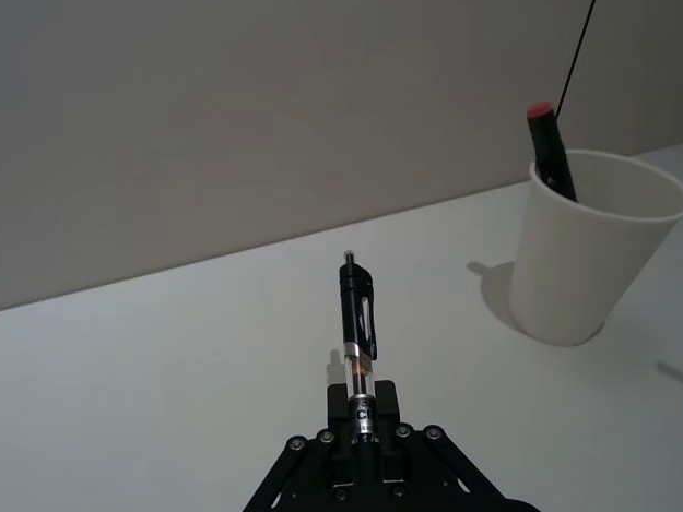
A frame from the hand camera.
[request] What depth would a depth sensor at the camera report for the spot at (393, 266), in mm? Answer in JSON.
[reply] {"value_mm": 370}
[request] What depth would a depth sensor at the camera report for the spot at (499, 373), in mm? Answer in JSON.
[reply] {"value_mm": 279}
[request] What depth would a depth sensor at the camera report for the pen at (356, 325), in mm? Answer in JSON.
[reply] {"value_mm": 175}
